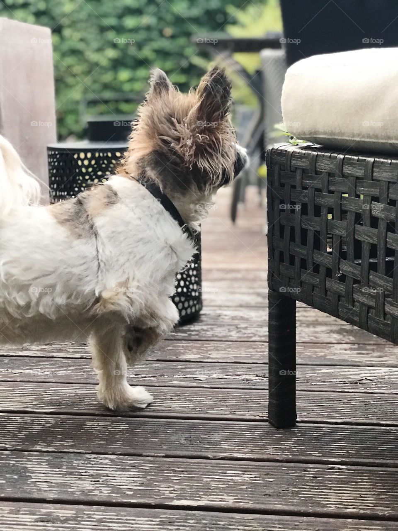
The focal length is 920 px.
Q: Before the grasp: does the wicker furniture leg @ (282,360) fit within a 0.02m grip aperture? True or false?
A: False.
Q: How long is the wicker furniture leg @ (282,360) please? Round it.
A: 0.2m.
